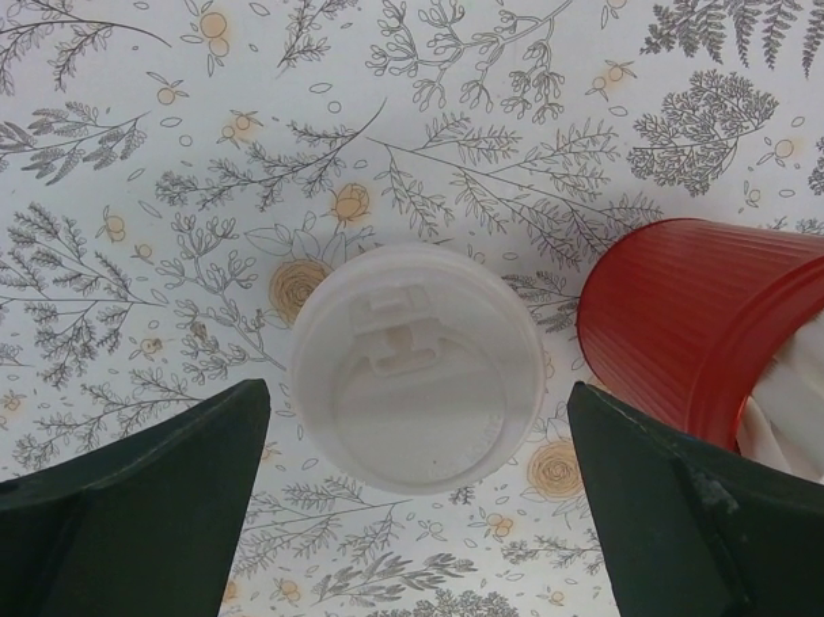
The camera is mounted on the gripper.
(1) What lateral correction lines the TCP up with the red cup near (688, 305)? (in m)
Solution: Close to 0.094 m to the right.
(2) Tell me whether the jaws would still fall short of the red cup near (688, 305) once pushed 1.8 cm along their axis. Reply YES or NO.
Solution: YES
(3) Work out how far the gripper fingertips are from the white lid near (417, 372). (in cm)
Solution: About 2.3 cm from the white lid near (417, 372).
